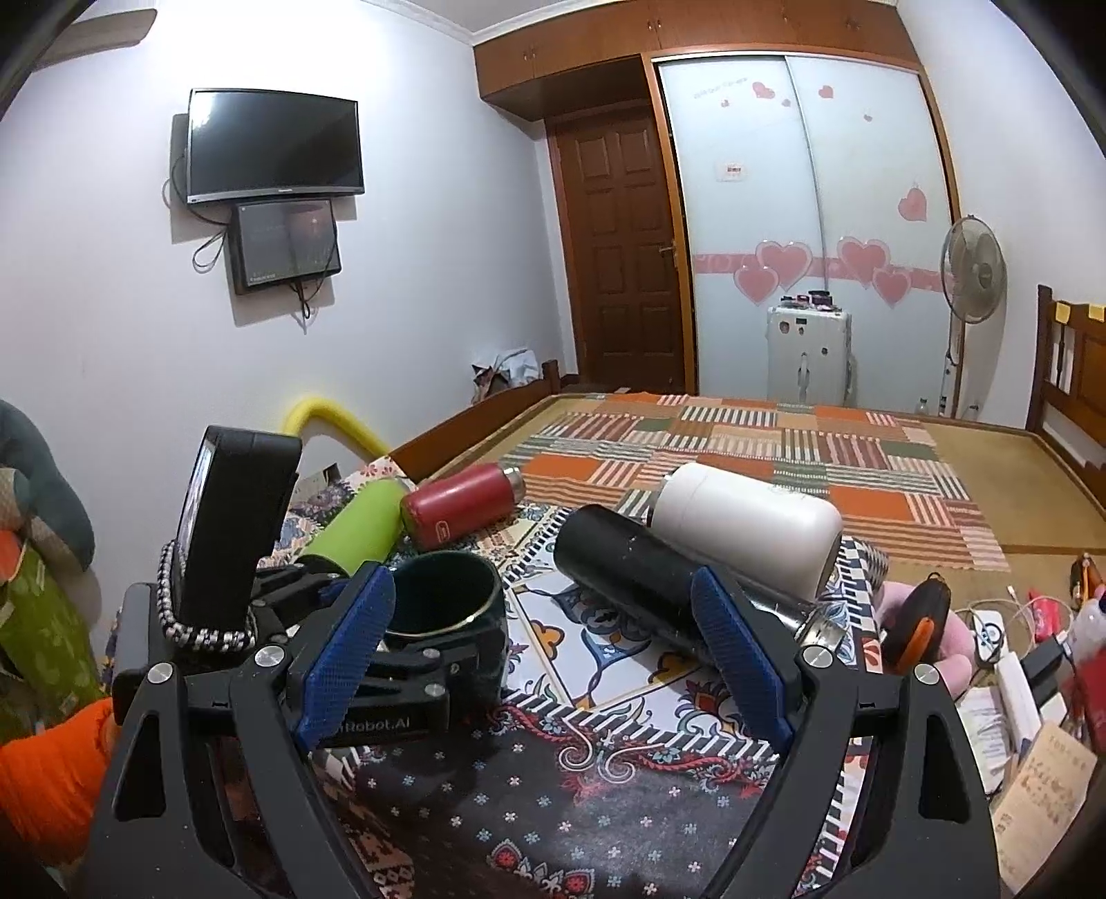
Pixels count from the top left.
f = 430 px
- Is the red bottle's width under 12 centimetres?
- yep
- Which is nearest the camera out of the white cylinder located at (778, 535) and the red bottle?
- the white cylinder
